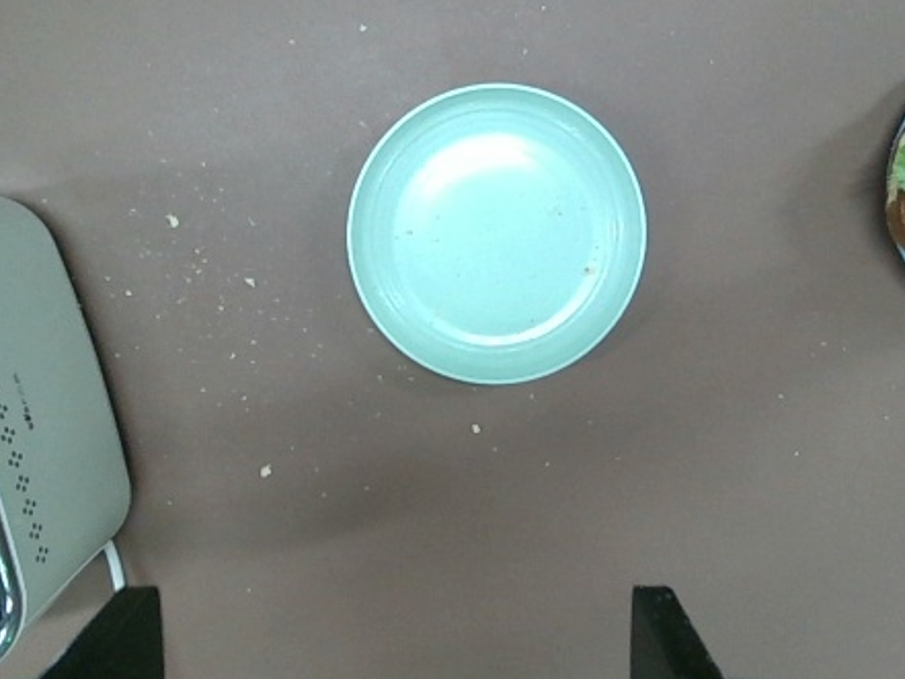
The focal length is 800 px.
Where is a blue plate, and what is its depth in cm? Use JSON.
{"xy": [495, 220], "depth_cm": 54.2}
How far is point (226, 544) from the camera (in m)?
0.566
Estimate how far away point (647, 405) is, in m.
0.569
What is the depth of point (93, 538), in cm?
48.0
